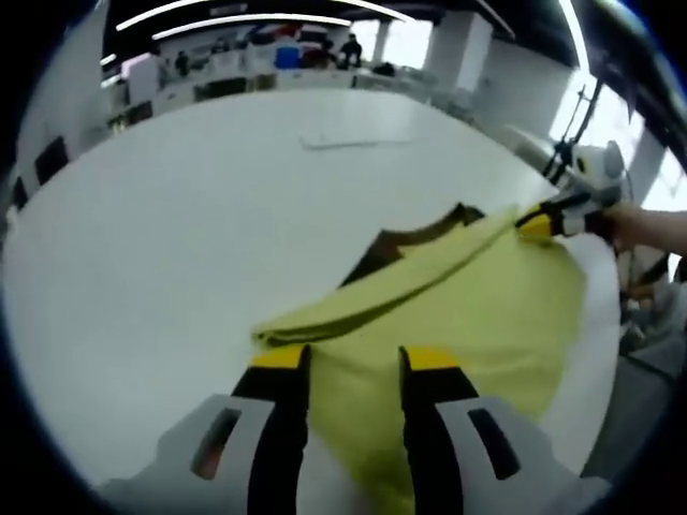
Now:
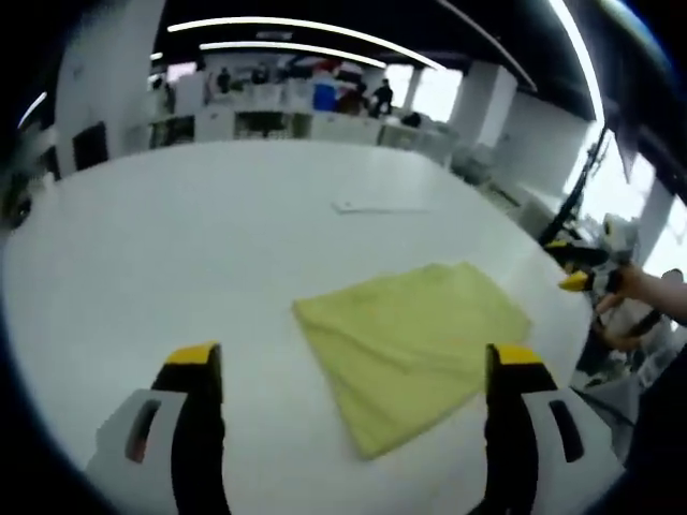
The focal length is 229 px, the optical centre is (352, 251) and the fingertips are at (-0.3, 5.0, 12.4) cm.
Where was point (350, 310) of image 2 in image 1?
[358, 285]
